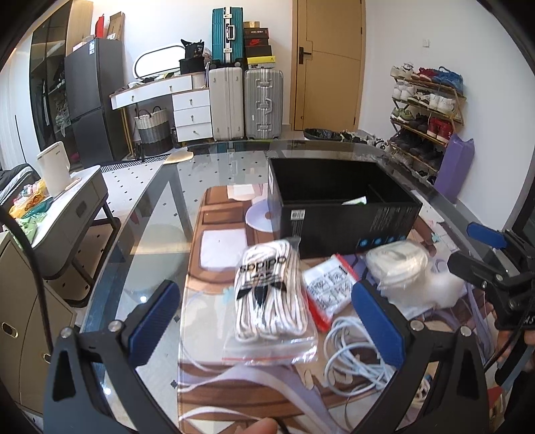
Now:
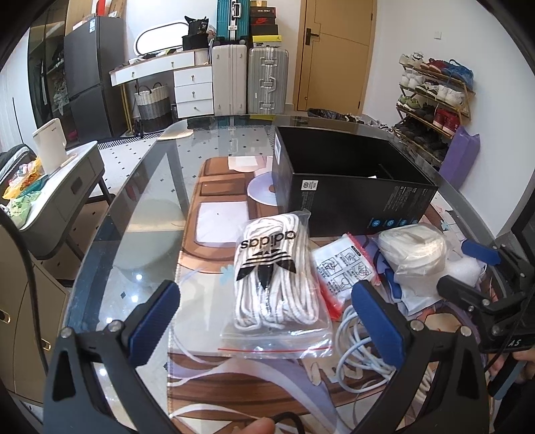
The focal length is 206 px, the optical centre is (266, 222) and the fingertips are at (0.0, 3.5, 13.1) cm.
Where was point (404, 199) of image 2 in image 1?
[388, 219]
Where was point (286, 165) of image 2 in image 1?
[277, 196]
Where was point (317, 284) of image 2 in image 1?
[306, 301]
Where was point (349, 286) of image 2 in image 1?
[336, 301]
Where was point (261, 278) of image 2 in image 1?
[258, 297]
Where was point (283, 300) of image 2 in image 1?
[276, 315]
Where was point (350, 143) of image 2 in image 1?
[339, 168]
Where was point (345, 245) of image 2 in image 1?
[332, 265]
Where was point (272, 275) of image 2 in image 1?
[266, 294]
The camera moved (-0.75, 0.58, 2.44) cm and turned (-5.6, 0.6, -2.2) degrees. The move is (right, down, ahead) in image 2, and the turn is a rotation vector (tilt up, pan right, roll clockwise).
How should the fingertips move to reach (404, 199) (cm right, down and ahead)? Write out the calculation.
Same point in image 1: (388, 219)
Lens distortion: too large to triangulate
Estimated depth ≈ 17.8 cm
Right of the camera ≈ 14.3 cm
Down from the camera ≈ -2.3 cm
Offset = (right, down, depth) − fingertips = (14.3, -2.3, 17.8) − (0.0, 3.5, 13.1) = (14.3, -5.8, 4.7) cm
Would the fingertips close on that exact spot? no
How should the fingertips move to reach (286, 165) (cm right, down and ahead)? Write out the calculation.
Same point in image 1: (277, 196)
Lens distortion: too large to triangulate
Estimated depth ≈ 17.3 cm
Right of the camera = (x − centre x) × depth ÷ focal length = (286 − 266) × 17.3 ÷ 206 = 1.7 cm
Down from the camera = (y − centre y) × depth ÷ focal length = (165 − 222) × 17.3 ÷ 206 = -4.8 cm
Offset = (right, down, depth) − fingertips = (1.7, -4.8, 17.3) − (0.0, 3.5, 13.1) = (1.7, -8.3, 4.2) cm
Would the fingertips close on that exact spot? no
